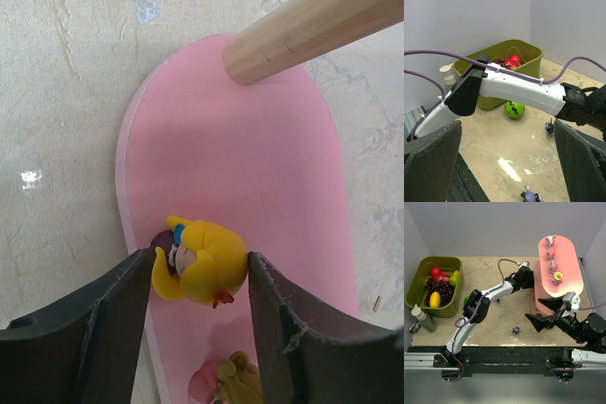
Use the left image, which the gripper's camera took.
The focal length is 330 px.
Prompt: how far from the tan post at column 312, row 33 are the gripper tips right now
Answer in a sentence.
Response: Distance from the claw tips to the tan post at column 312, row 33 is estimated at 11.3 cm.

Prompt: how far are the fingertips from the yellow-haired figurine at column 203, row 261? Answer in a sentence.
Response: Measured from the fingertips, the yellow-haired figurine at column 203, row 261 is 1.5 cm away.

